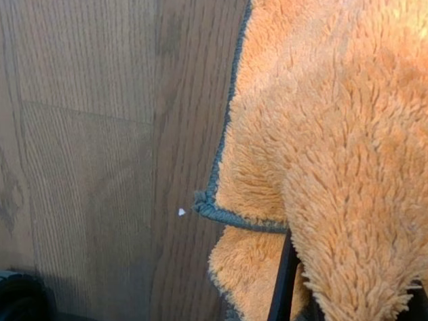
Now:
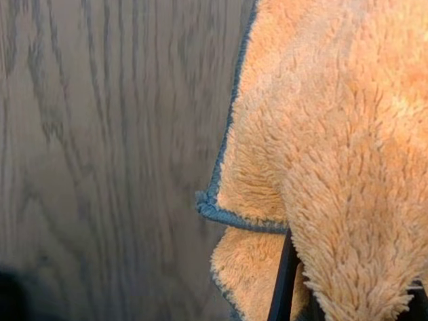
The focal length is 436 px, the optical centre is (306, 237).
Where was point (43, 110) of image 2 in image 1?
out of view
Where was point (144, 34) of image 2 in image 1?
out of view
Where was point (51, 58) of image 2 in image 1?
out of view
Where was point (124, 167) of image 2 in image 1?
out of view
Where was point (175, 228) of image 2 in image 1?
out of view
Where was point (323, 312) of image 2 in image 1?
on the gripper
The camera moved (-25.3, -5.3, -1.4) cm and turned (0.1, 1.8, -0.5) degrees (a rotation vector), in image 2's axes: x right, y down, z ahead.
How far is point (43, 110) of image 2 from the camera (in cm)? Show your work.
In image 1: out of view, so can't triangulate
Estimated depth: about 40.3 cm
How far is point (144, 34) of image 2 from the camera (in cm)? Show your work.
In image 1: out of view, so can't triangulate
Estimated depth: about 37.2 cm
